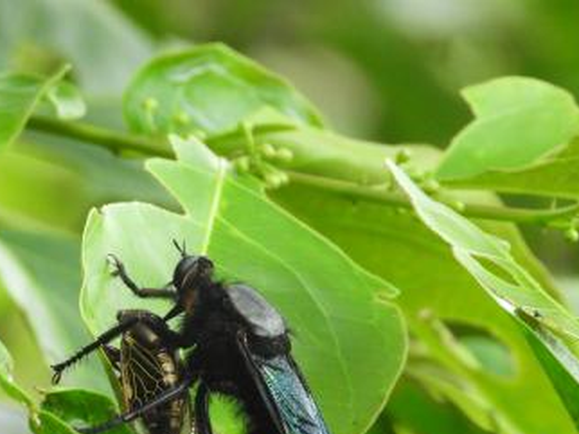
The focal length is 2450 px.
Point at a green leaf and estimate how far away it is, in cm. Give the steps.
Pixel: (268, 265)
Edges: (117, 204), (401, 366)
Apparent span = √((401 − 117)² + (366 − 204)²) = 327 px
Actual span ≈ 3.5 cm
Distance = focal length × actual span / apparent span = 2450 × 3.5 / 327 = 26.2 cm
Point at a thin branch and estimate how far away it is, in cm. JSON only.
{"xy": [146, 144], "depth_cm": 28.8}
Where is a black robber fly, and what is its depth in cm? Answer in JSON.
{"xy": [263, 398], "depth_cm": 27.4}
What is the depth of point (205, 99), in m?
0.291
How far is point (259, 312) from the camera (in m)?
0.270
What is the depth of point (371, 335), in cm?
26.0
